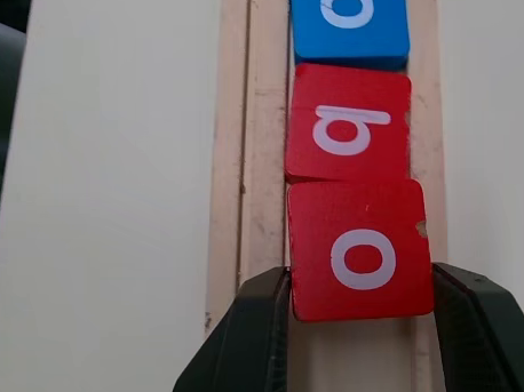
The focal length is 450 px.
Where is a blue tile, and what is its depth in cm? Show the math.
Position in the image: (358, 30)
Edge pixels: (292, 17), (406, 17)
Size in the image = 406 - 292 = 114 px
Real size ≈ 3.0 cm
Distance from the camera = focal length · real size / size in the image = 450 · 3.0 / 114 = 11.8 cm
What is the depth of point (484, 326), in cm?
7.1
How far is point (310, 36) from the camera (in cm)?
11.4
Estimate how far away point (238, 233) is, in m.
0.115
